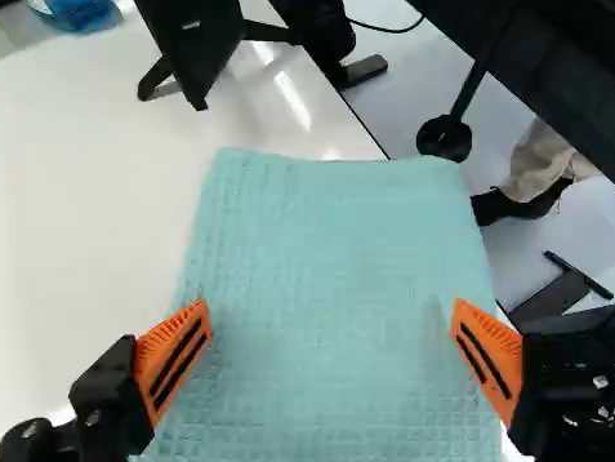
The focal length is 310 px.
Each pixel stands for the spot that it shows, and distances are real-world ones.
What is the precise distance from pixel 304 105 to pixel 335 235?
0.415 ft

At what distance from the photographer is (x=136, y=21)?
31.8 cm

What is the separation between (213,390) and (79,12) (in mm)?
366

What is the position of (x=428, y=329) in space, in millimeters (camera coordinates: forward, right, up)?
(176, 71, -58)

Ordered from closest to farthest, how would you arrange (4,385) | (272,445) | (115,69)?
(272,445) < (4,385) < (115,69)

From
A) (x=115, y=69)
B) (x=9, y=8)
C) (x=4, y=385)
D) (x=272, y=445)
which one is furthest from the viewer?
(x=9, y=8)

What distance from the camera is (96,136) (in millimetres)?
261

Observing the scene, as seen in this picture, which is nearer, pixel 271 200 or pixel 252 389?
pixel 252 389

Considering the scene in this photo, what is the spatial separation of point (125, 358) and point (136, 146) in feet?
0.628

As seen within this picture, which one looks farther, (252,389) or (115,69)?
(115,69)

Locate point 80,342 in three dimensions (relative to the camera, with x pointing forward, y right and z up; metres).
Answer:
(0.194, -0.139, -0.068)

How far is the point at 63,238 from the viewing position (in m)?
0.225

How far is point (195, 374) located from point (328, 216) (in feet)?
0.399

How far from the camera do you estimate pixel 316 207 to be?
0.684 ft

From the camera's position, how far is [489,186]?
108.5cm

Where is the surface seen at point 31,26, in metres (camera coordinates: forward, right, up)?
(0.328, -0.284, 0.211)

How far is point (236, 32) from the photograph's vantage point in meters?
0.222

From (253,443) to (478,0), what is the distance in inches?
14.00

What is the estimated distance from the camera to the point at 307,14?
1057mm

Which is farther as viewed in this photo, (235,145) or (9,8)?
(9,8)

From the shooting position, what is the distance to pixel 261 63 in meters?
0.285

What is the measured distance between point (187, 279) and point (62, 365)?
88mm

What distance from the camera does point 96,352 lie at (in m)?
0.191
